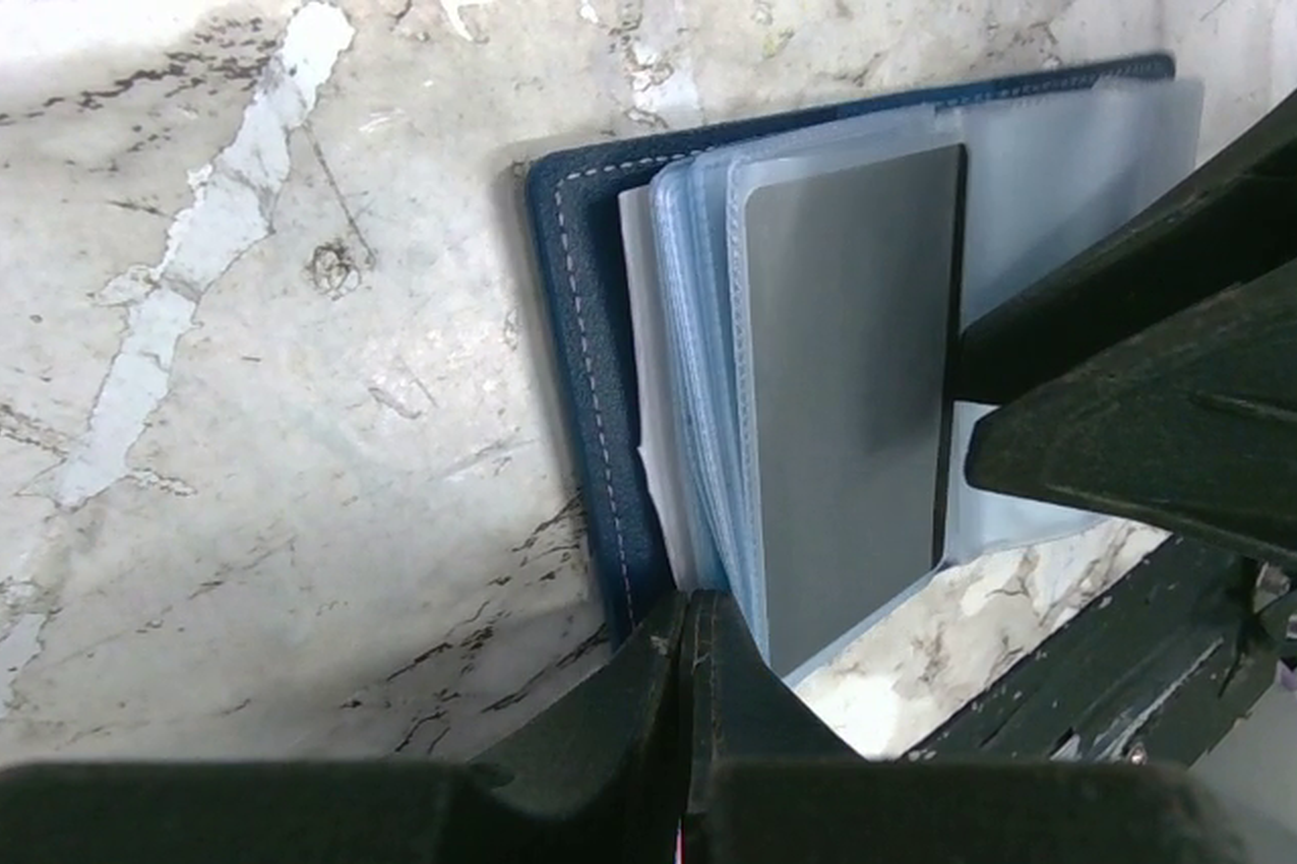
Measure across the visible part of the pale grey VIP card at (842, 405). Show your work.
Real size ~ 8.8 cm
Edge pixels: (829, 645), (855, 166)
Size in the image = sqrt((855 - 829)**2 + (645 - 166)**2) = 480 px
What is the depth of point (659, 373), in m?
0.133
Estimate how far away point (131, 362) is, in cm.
9.7
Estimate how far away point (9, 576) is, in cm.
9.5
